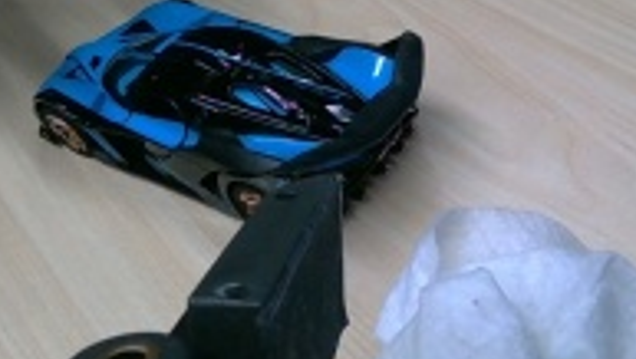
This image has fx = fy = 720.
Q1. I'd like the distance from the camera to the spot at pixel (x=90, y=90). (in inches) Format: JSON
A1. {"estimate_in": 10}

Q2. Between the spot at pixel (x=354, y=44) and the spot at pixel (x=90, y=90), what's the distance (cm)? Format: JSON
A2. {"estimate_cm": 9}

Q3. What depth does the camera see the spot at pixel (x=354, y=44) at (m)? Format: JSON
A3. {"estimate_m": 0.23}

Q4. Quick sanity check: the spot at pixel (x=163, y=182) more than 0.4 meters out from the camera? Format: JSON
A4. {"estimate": false}

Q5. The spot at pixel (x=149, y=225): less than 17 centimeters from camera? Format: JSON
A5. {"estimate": false}

